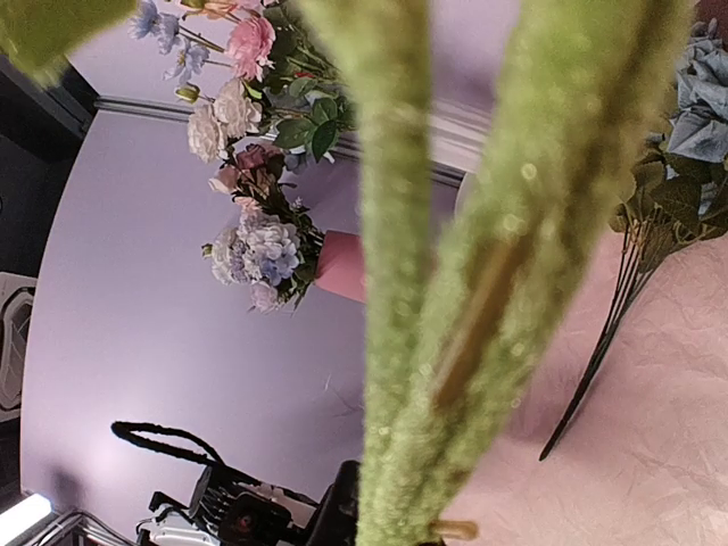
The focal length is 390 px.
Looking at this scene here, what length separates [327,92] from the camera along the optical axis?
407 millimetres

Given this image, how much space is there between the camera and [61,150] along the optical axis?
7.325 feet

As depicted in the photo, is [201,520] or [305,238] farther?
[305,238]

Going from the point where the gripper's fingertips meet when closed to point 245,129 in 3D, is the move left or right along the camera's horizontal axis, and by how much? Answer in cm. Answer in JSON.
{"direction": "left", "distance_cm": 14.6}

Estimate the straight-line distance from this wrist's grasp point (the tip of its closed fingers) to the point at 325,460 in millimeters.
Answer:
704

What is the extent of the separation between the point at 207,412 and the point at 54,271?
1.609 ft

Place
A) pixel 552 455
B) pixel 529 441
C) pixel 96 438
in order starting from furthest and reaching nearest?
1. pixel 96 438
2. pixel 529 441
3. pixel 552 455

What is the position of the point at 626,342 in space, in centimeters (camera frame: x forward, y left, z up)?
(26.9, -21.4, -6.1)

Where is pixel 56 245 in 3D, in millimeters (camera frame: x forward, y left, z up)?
(690, 724, 58)

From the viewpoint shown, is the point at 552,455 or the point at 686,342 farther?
the point at 552,455

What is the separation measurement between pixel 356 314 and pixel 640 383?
55.9 cm

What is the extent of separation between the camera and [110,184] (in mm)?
718

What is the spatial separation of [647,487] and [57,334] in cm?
102.4

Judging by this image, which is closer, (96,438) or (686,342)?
(686,342)

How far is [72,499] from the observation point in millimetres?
626

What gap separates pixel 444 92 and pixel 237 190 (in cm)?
34.5

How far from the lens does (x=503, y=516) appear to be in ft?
1.160

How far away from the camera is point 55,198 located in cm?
230.3

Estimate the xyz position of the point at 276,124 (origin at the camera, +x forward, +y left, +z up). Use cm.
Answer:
(41.5, 10.6, 16.8)

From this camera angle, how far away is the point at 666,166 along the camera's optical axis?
20.4 cm

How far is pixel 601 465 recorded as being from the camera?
25.0 cm

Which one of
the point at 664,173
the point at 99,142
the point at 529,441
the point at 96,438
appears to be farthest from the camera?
the point at 99,142

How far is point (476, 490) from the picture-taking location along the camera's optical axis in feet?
1.400

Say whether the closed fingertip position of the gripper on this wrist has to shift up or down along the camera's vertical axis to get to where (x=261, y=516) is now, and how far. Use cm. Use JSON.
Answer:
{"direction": "down", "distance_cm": 9.4}

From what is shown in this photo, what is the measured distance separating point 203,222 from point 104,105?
1.408ft

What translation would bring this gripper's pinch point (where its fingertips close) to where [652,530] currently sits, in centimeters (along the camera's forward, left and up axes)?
(7.8, -19.1, -12.2)

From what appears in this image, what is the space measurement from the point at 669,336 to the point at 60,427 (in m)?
1.081
